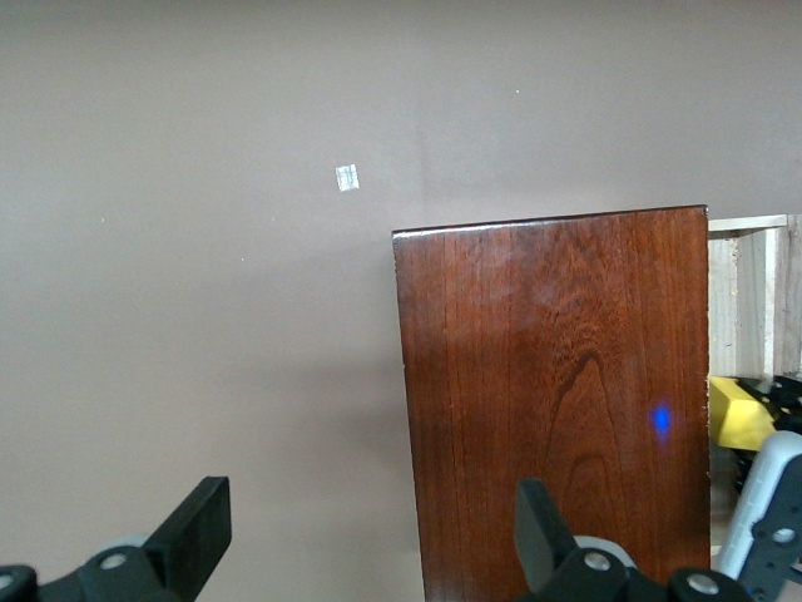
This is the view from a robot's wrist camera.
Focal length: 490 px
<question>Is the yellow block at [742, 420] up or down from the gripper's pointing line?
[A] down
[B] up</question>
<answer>A</answer>
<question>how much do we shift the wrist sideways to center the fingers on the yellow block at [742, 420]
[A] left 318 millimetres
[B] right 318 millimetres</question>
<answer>B</answer>
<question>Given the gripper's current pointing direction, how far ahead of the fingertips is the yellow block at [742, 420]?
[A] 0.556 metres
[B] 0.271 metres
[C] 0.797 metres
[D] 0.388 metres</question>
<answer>B</answer>
